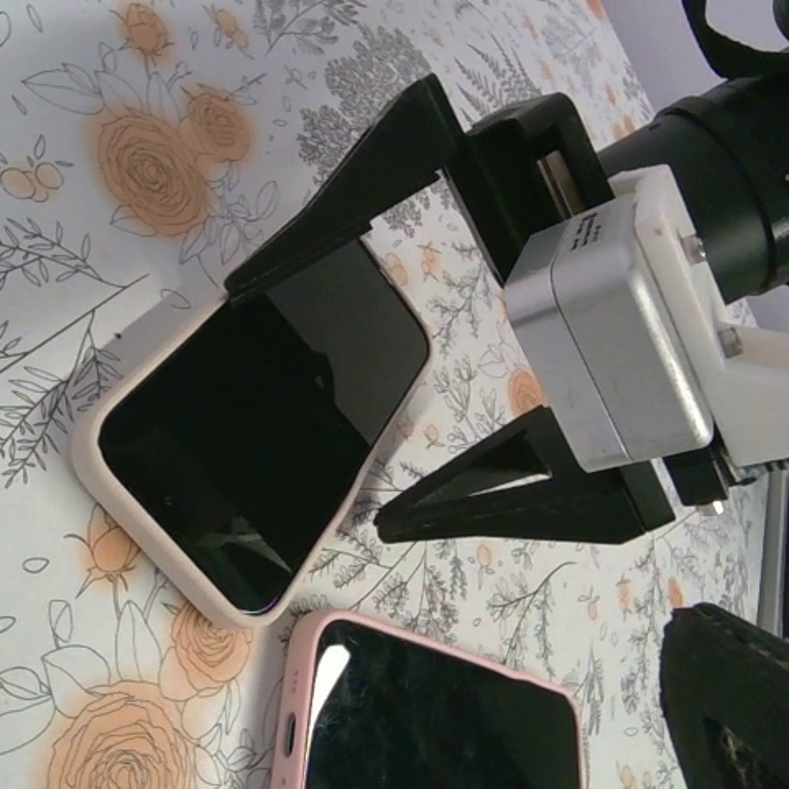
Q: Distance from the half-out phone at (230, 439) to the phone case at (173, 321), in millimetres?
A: 42 millimetres
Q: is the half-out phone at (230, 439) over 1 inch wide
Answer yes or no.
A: yes
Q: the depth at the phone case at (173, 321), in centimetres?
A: 21.7 centimetres
